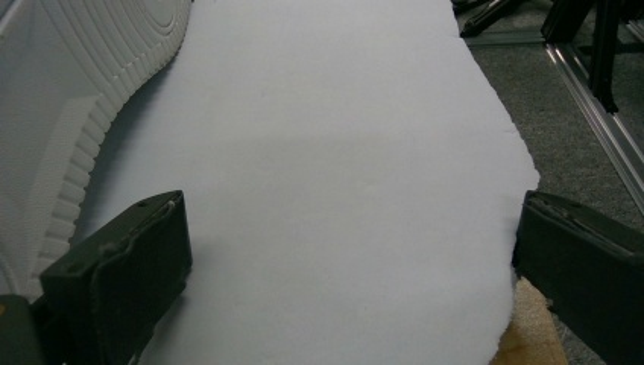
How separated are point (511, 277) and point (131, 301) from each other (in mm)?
91

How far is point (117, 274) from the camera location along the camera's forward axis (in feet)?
0.197

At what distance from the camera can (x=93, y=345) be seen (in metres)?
0.056

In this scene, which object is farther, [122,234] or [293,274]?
[293,274]

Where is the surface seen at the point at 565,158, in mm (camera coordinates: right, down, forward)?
(663, -63, 888)

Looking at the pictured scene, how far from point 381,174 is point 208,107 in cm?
7.7

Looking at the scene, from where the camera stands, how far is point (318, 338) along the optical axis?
3.32 inches

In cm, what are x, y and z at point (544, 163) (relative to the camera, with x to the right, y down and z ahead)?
(60.3, -5.0, 88.7)

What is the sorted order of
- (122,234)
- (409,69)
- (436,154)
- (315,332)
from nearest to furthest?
1. (122,234)
2. (315,332)
3. (436,154)
4. (409,69)

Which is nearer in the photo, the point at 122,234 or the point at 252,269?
the point at 122,234

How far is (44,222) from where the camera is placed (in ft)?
0.282

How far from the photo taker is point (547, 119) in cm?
96.8

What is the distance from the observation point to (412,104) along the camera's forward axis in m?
0.128

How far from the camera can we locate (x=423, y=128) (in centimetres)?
12.1

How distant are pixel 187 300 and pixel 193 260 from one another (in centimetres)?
1.2

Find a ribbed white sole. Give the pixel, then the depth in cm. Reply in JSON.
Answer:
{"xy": [69, 114], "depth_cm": 9.6}

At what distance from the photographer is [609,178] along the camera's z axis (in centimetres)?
84.2

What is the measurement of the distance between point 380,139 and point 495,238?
0.049m
